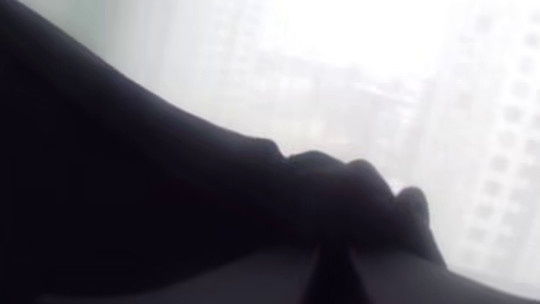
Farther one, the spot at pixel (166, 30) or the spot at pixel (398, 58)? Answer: spot at pixel (166, 30)
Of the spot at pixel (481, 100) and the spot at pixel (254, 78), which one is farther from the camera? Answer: spot at pixel (254, 78)
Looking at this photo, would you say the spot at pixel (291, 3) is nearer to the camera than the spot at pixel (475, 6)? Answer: No.
